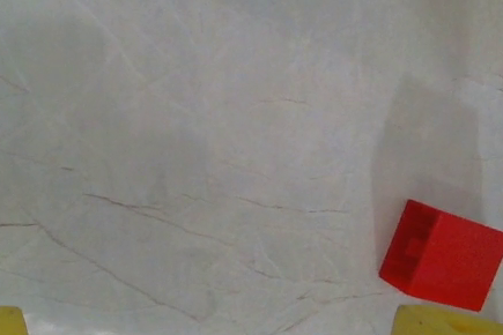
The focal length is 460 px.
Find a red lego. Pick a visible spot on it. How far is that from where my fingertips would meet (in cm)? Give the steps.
Where the fingertips would meet: at (208, 330), depth ~ 9.3 cm
Red lego: at (444, 258), depth ~ 15.7 cm
Forward = object depth - fingertip depth = 15.7 - 9.3 = 6.4 cm
Right of the fingertips ~ 8.2 cm
Down from the fingertips ~ -0.1 cm
Distance = sqrt(forward**2 + right**2 + down**2) = sqrt(6.4**2 + 8.2**2 + (-0.1)**2) = 10.4 cm
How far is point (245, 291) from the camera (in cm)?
15.1
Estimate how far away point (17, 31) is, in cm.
11.4
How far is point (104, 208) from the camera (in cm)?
13.0
